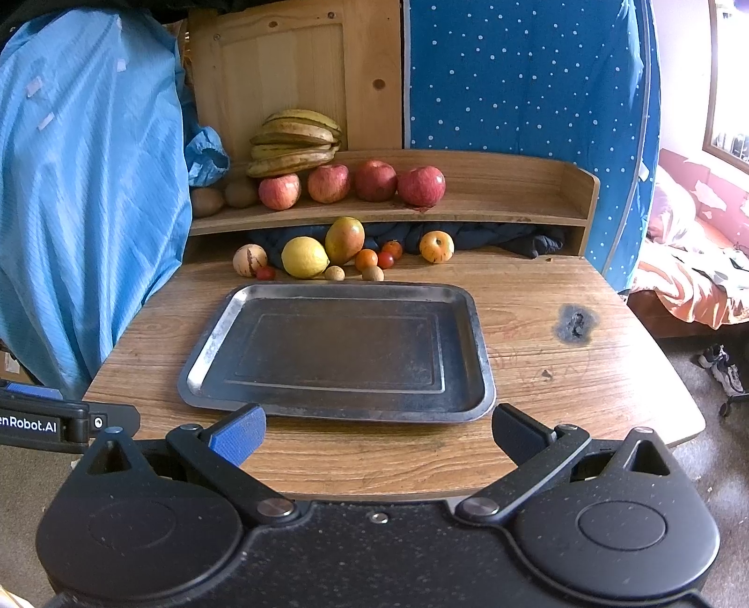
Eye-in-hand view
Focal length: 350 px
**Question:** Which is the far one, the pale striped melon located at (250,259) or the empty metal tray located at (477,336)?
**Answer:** pale striped melon

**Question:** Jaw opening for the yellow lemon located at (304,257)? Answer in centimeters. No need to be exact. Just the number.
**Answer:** 6

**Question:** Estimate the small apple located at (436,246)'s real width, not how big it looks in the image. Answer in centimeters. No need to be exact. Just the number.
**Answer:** 5

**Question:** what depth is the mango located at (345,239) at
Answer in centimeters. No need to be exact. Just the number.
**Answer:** 45

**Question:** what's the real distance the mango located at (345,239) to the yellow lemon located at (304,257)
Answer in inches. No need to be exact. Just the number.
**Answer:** 2

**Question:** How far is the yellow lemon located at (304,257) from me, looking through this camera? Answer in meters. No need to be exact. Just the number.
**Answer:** 0.44

